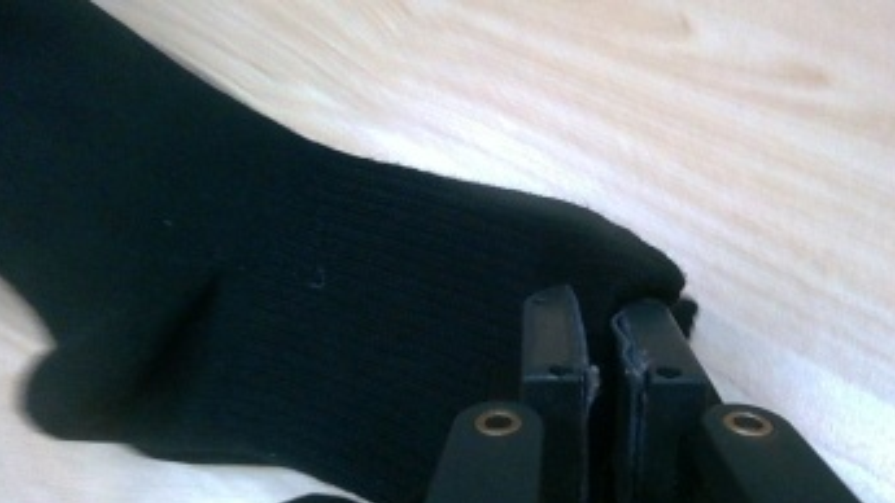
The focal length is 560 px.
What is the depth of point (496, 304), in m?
0.134
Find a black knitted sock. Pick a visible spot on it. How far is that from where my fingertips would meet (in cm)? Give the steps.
Where the fingertips would meet: pixel (577, 354), depth ≈ 11.2 cm
Black knitted sock: pixel (276, 286), depth ≈ 16.2 cm
Forward = object depth - fingertip depth = 16.2 - 11.2 = 5.0 cm
Right of the fingertips ≈ -8.3 cm
Down from the fingertips ≈ -1.6 cm
Total distance = √(forward² + right² + down²) = √(5.0² + (-8.3)² + (-1.6)²) = 9.8 cm
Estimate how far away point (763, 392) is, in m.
0.144
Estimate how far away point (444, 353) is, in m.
0.133
